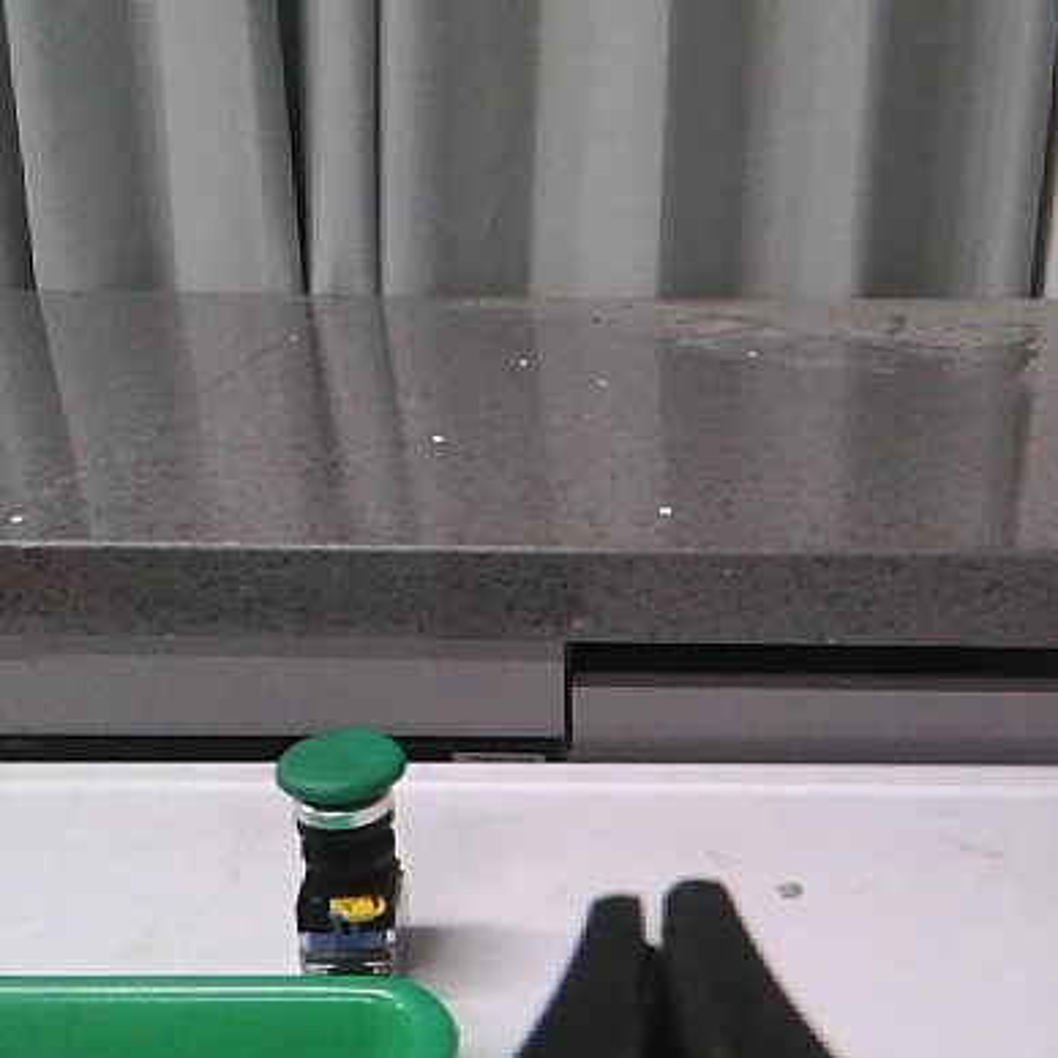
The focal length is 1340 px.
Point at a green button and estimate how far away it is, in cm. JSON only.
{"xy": [336, 770], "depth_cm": 39.9}
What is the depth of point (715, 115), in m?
1.074
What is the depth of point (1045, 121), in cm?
105.4
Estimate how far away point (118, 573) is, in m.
0.523
